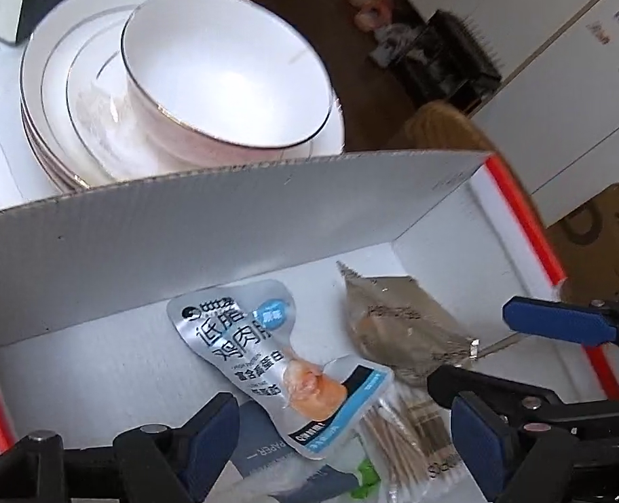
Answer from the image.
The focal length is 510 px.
Q1. 40 cm: is point [256, 474] farther than that from the camera? Yes or no?
A1. No.

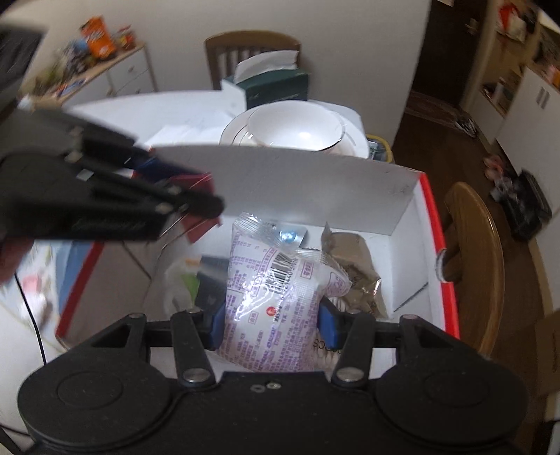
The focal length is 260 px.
Q2. 4 cm: is point [51, 197] farther than that from the camera? Yes or no?
A2. Yes.

